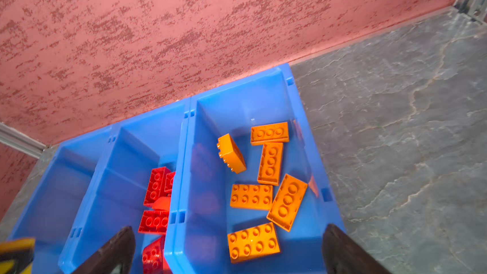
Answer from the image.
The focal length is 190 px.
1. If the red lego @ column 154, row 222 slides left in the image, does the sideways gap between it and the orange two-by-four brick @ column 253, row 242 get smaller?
No
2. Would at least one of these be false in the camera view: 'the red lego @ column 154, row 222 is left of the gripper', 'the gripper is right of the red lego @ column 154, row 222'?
No
